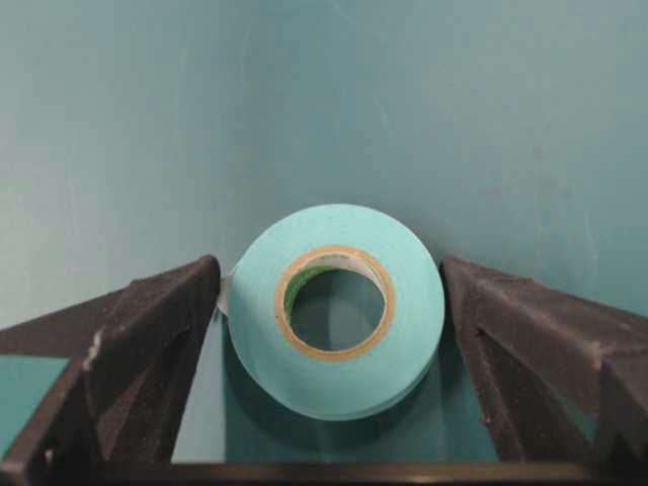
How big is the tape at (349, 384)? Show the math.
True span ≈ 5.3 cm
Opposite edges: (262, 386), (413, 234)
Span in pixels = √((413 - 262)² + (386 - 234)²) = 214 px
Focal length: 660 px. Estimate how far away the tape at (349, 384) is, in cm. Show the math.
Distance = focal length × true span / span in pixels = 660 × 5.3 / 214 = 16.3 cm
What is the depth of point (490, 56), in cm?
19.2
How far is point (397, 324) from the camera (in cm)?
15.7
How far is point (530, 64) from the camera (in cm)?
18.9
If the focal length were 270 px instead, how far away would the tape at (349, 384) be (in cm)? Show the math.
Distance = focal length × true span / span in pixels = 270 × 5.3 / 214 = 6.7 cm
